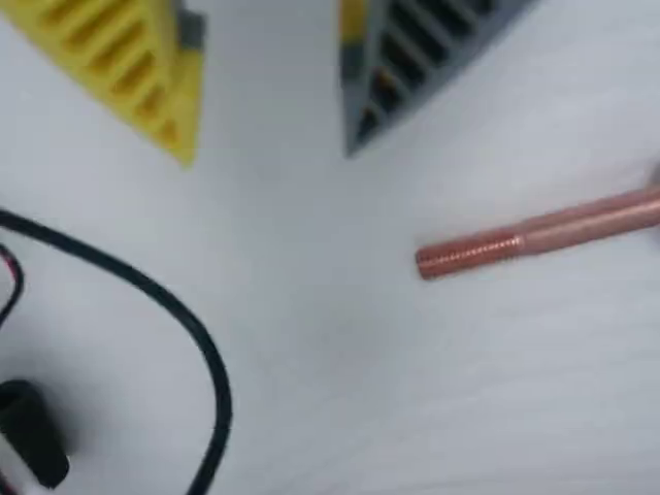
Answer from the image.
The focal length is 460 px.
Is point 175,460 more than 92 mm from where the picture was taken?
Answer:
Yes
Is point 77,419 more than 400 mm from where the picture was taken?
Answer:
No
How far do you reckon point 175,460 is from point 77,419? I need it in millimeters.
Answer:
54 mm
